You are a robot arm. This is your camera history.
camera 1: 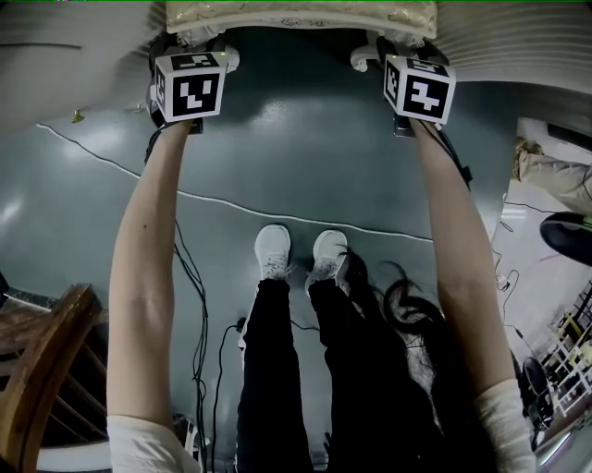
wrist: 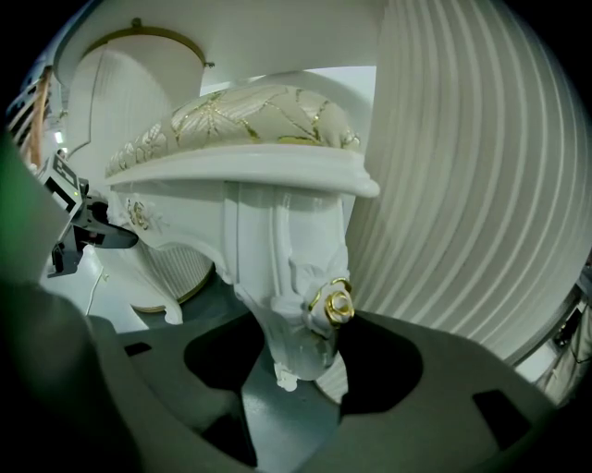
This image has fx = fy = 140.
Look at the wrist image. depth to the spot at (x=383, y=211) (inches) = 9.6
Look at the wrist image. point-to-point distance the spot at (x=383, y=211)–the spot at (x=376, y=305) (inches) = 8.8
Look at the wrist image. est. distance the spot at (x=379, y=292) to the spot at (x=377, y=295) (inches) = 0.4
